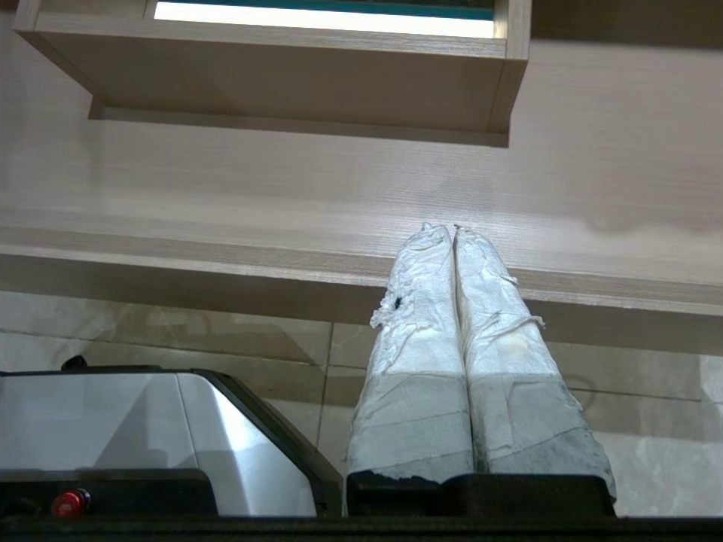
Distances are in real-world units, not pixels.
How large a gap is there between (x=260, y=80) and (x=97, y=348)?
19.81 inches

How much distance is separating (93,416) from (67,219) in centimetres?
19.6

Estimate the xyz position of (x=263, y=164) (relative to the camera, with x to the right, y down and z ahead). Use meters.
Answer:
(-0.095, -0.106, 0.498)

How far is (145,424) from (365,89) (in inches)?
14.73

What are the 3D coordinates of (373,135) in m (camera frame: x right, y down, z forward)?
(0.014, -0.134, 0.486)

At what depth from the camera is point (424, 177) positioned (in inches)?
18.58

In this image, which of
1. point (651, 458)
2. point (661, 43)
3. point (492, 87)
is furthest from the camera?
point (651, 458)

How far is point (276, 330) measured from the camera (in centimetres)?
71.3

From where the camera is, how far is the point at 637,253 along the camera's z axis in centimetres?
42.8

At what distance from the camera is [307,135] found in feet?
1.628

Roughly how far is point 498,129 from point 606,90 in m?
0.118

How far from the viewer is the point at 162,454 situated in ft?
1.571

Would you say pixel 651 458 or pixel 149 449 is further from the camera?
pixel 651 458

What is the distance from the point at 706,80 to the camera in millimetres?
448

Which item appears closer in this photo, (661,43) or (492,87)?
(492,87)

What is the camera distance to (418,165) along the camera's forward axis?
0.475 metres

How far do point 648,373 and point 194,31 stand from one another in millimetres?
657

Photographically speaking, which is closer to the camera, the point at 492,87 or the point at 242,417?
the point at 492,87

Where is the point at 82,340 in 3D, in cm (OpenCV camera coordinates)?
(-40.2, 10.1, 74.8)

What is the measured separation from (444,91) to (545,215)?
14.9 cm

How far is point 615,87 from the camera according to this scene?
1.513ft

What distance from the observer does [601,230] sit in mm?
437

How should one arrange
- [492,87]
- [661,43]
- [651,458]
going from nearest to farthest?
[492,87], [661,43], [651,458]
